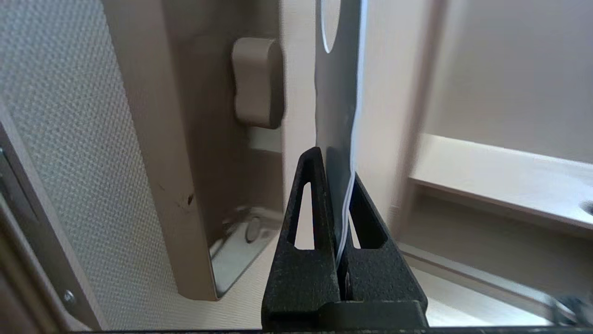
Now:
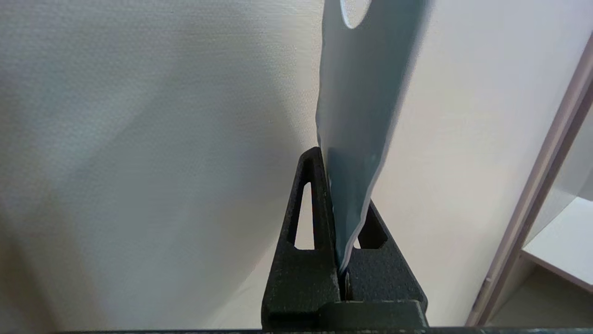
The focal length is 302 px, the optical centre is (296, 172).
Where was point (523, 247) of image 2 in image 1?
[412, 175]
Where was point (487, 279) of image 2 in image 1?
[392, 205]
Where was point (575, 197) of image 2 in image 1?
[434, 135]
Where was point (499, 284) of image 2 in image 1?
[401, 207]
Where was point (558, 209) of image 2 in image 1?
[426, 144]
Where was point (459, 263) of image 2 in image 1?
[379, 187]
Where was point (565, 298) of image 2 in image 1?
[439, 209]
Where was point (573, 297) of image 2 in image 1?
[444, 207]
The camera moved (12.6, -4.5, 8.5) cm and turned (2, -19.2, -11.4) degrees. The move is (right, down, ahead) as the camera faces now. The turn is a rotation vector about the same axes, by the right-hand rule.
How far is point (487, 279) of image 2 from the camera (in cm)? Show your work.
Same point in image 1: (392, 205)
Lens distortion: small
With the camera's turn undone = (392, 205) rotated by (-2, 19.2, 11.4) degrees = (510, 256)
Parallax in x = 510 - 487 = 23 px
Pixels from centre = 510 - 296 = 214 px
Depth = (focal length * move right - pixels from centre * move ahead) / parallax = (302 * 12.6 - 214 * 8.5) / 23 = (3805.2 - 1819) / 23 = 1986.2 / 23 = 86.4 cm
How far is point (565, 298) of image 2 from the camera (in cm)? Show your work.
Same point in image 1: (439, 209)
Lens distortion: small
With the camera's turn undone = (439, 209) rotated by (-2, 19.2, 11.4) degrees = (579, 278)
Parallax in y = 278 - 298 = -20 px
Pixels from centre = 278 - 172 = 106 px
Depth = (focal length * move down - pixels from centre * move ahead) / parallax = (302 * (-4.5) - 106 * 8.5) / (-20) = (-1359 - 901) / (-20) = -2260 / (-20) = 113.0 cm
